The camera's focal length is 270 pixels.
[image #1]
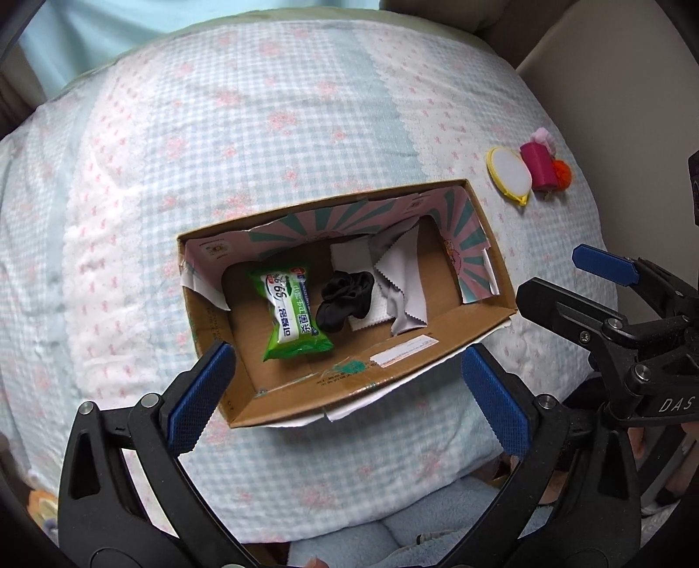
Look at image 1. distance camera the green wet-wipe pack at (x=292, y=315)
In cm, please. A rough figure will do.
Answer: 26 centimeters.
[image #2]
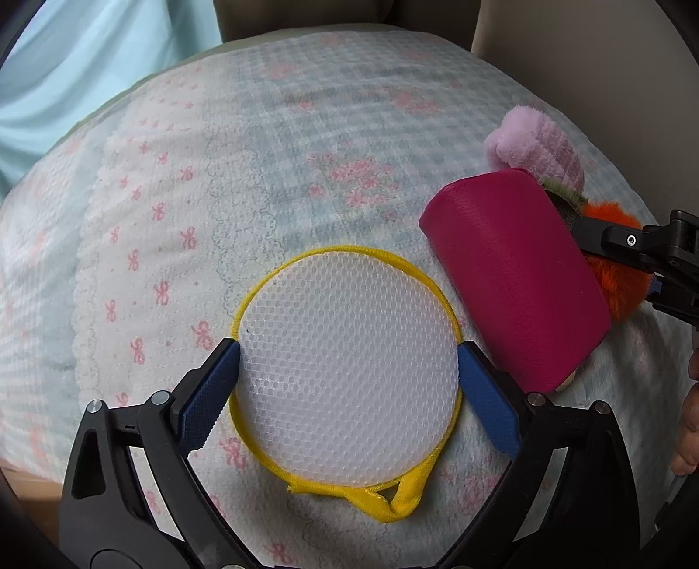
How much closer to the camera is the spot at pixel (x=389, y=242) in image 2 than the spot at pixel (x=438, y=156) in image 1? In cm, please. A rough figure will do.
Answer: 27 centimeters.
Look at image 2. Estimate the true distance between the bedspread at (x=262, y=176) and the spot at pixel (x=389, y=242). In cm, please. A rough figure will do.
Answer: 9 centimeters.
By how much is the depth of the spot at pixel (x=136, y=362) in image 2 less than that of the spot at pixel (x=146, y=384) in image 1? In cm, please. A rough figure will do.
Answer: 14 centimeters.
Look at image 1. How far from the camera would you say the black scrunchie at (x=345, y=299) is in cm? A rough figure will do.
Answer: 28 centimeters.
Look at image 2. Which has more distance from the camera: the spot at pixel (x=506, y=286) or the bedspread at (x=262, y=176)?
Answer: The bedspread at (x=262, y=176).
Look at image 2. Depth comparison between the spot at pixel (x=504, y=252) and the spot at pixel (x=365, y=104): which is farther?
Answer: The spot at pixel (x=365, y=104).
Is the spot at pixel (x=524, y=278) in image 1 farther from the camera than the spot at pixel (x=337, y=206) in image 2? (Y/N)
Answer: Y.
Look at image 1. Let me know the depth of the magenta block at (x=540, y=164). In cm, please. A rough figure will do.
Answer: 41 centimeters.
